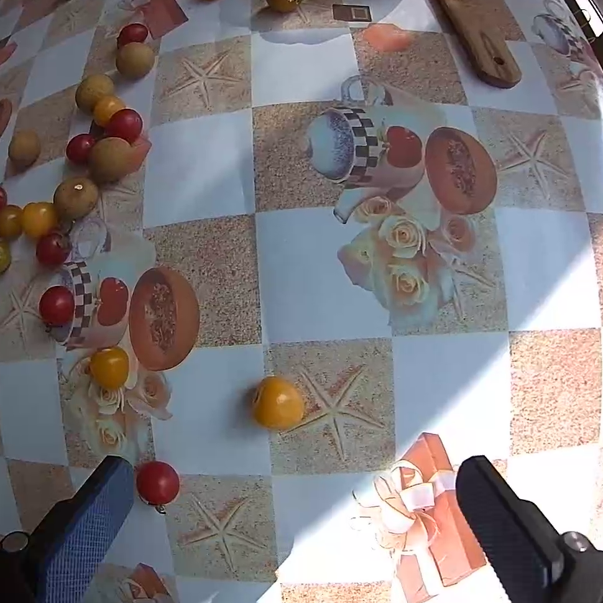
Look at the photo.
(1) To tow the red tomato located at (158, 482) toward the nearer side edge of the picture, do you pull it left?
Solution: Yes
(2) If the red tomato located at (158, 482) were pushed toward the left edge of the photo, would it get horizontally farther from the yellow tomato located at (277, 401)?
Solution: Yes
